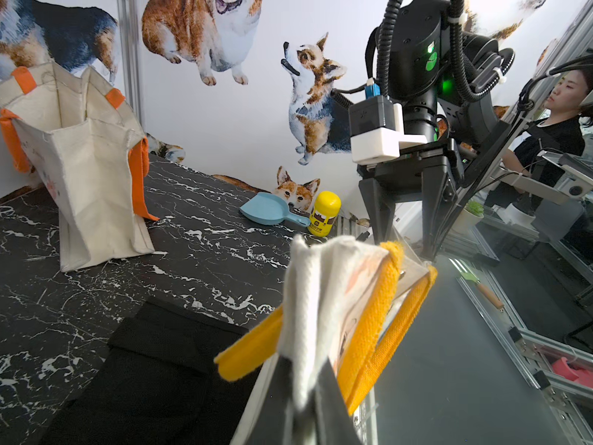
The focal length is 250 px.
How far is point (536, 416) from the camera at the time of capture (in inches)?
19.87

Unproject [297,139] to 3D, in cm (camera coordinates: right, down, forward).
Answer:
(0.5, -24.1, 76.6)

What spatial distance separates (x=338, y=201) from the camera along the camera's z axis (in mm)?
697

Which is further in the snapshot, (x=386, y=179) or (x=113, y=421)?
(x=113, y=421)

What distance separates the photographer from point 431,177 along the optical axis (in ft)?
0.75

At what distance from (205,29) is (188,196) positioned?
428 millimetres

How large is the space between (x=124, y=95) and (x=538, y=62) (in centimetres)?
109.6

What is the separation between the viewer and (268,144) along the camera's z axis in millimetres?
795

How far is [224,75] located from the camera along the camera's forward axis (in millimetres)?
720

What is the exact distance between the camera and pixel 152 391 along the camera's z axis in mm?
355

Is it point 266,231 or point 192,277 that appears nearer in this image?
point 192,277

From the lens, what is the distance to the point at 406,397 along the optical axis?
45.8 centimetres

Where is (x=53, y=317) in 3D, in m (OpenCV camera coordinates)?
(-0.374, 0.136, 0.400)

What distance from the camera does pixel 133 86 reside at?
768mm

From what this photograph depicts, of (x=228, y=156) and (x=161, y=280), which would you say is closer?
(x=161, y=280)

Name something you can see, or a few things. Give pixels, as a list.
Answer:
- seated woman [557,115]

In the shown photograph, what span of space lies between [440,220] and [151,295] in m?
0.48

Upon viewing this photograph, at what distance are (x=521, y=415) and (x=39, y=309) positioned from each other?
2.925ft
